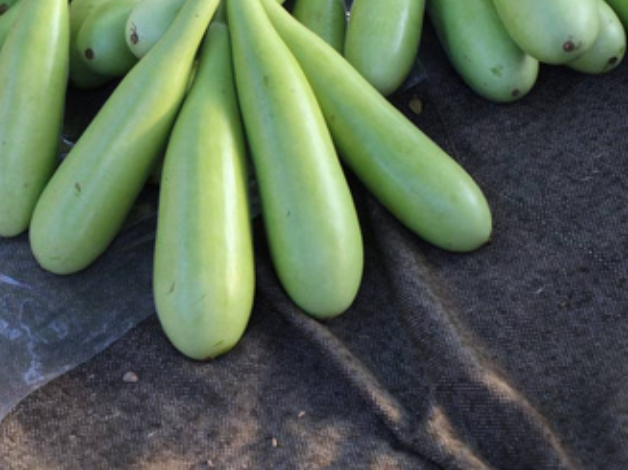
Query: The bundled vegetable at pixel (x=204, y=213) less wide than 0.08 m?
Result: yes
